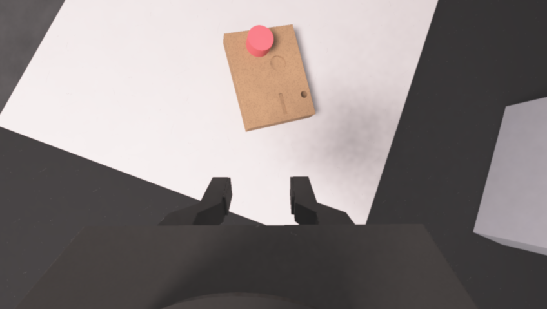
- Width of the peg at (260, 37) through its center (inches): 1.6
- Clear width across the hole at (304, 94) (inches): 0.4
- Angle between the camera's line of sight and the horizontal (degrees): 77
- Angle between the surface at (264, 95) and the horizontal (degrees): 0
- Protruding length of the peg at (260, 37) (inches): 1.0
